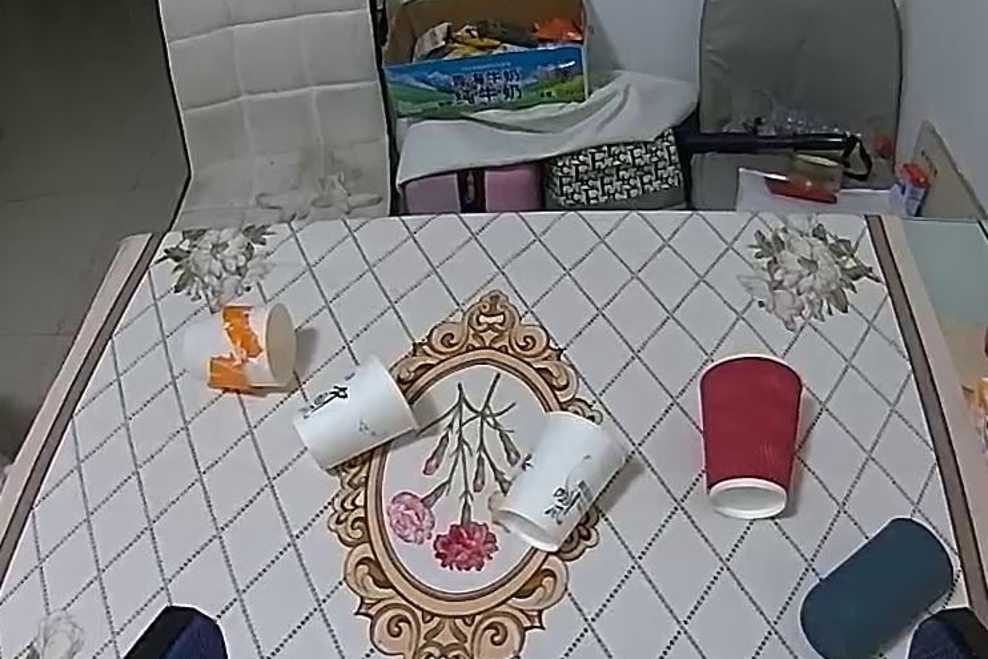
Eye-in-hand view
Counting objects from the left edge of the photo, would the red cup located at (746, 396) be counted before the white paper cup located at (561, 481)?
No
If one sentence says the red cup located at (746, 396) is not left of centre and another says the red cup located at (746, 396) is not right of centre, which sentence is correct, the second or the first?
The first
